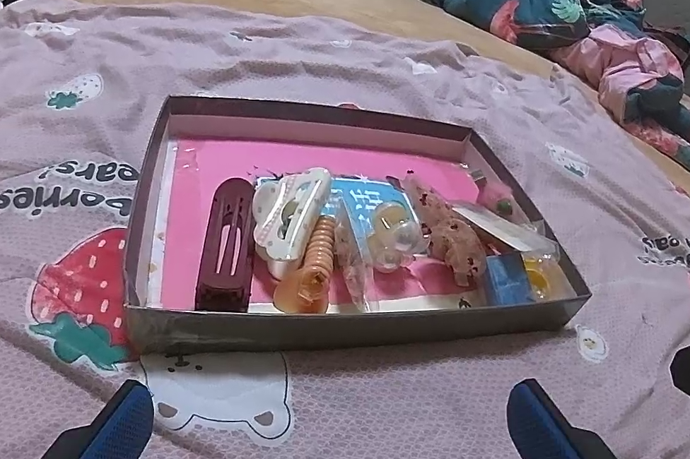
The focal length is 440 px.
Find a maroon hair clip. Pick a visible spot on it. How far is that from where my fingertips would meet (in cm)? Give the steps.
Where the fingertips would meet: pixel (326, 380), depth: about 13.1 cm
Maroon hair clip: pixel (225, 248), depth: about 26.8 cm
Forward = object depth - fingertip depth = 26.8 - 13.1 = 13.7 cm
Right of the fingertips: about -6.3 cm
Down from the fingertips: about -4.6 cm
Straight-line distance = sqrt(forward^2 + right^2 + down^2) = sqrt(13.7^2 + (-6.3)^2 + (-4.6)^2) = 15.8 cm
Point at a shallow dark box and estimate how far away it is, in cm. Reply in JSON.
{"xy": [348, 327], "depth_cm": 22.6}
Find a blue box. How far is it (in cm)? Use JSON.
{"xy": [509, 280], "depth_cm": 27.1}
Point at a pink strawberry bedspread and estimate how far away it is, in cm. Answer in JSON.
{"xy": [398, 438], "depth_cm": 21.2}
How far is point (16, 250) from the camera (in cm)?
23.5
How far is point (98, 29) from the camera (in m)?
0.492
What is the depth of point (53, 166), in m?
0.287
